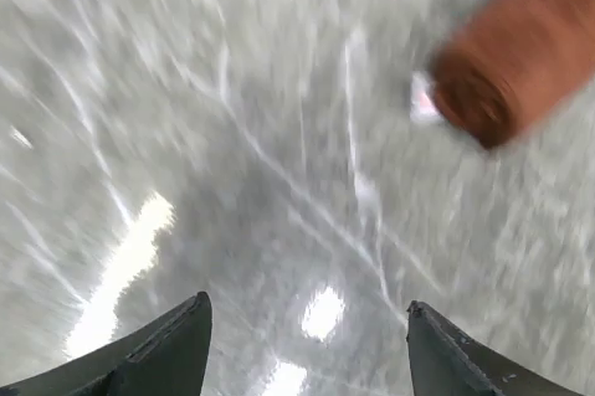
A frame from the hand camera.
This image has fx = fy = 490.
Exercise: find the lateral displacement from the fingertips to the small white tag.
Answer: right 0.06 m
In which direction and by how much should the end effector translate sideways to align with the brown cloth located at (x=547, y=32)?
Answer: right 0.11 m
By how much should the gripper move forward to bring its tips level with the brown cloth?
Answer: 0.15 m
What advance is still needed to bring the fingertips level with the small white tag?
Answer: 0.17 m
